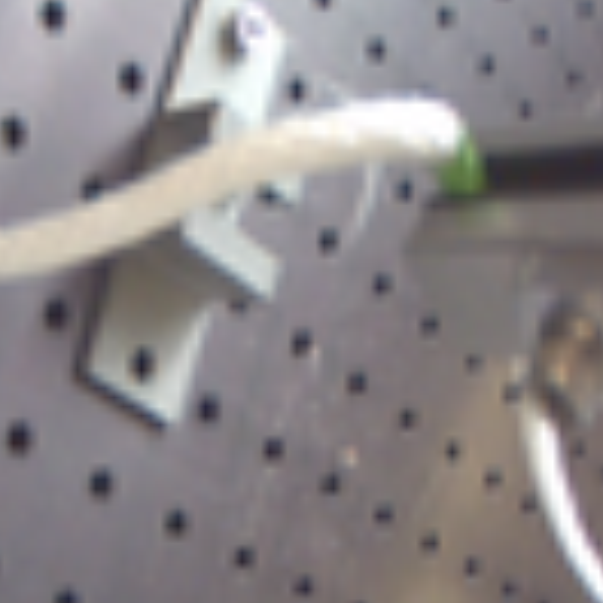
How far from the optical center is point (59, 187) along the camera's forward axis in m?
0.227

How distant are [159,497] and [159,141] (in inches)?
2.74

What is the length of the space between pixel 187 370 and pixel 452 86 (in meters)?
0.127

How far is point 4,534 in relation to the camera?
0.722 ft

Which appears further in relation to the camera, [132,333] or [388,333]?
[388,333]

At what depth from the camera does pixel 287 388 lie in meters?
0.275

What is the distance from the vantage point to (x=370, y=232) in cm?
29.5

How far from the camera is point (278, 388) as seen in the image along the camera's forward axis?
0.273 m

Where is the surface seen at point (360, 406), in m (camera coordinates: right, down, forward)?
(0.018, 0.024, 0.293)

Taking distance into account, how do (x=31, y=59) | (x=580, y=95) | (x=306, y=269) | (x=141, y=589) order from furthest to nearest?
(x=580, y=95), (x=306, y=269), (x=141, y=589), (x=31, y=59)

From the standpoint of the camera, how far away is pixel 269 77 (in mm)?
264

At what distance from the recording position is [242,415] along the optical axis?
0.265 metres

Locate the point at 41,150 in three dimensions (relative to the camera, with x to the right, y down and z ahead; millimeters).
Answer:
(-62, -27, 223)

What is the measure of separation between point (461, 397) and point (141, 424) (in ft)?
0.410

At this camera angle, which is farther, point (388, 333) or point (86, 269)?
point (388, 333)

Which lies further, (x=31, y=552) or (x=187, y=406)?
(x=187, y=406)

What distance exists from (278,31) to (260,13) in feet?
0.048

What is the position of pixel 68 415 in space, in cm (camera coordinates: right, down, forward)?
(-5.7, 2.1, 23.0)

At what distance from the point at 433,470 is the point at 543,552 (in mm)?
74

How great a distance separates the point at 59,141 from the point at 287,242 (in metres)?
0.074

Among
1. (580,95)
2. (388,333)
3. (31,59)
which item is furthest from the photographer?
(580,95)

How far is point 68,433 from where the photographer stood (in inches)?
9.06

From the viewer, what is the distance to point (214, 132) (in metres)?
0.221
